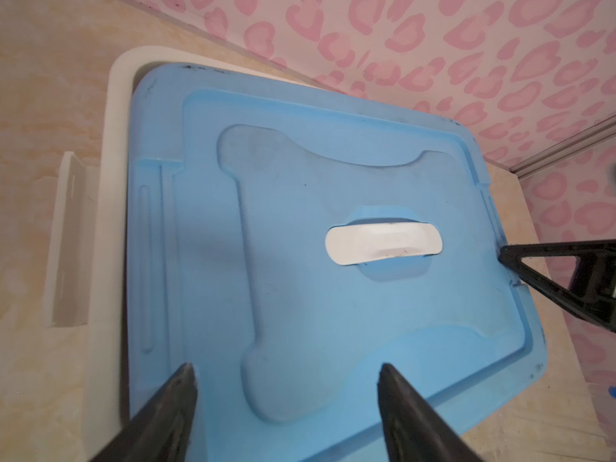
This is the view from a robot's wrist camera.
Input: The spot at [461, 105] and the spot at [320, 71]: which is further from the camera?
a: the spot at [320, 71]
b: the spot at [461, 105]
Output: b
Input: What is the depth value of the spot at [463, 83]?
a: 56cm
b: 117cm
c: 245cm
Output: a
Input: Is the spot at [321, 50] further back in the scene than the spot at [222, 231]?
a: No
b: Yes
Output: b
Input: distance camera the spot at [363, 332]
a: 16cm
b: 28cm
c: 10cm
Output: a
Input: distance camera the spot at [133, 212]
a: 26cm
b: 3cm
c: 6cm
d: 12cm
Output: d
